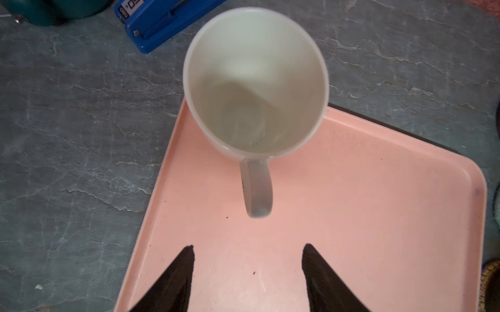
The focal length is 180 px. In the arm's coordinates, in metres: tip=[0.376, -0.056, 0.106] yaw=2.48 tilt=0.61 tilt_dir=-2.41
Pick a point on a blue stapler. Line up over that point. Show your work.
Blue stapler: pixel (153, 20)
Where the gripper would land: (234, 218)
Error right in the picture: about -0.084 m
Error up in the picture: about 0.187 m
Picture right, in the arm's axes = (cos(yaw), sin(yaw)) = (cos(2.48), sin(2.48)) = (-0.789, 0.614)
Picture up, in the arm's axes = (-sin(yaw), cos(yaw)) = (-0.614, -0.789)
Move = error right * picture right + error up * picture up = -0.084 * (-0.789, 0.614) + 0.187 * (-0.614, -0.789) = (-0.049, -0.199) m
Goal = tip + move = (0.376, -0.056) + (-0.049, -0.199) = (0.327, -0.255) m
Length of the move = sqrt((-0.049)^2 + (-0.199)^2) = 0.205 m
Lined up before moving (within 0.02 m)? 0.205 >= 0.02, so no
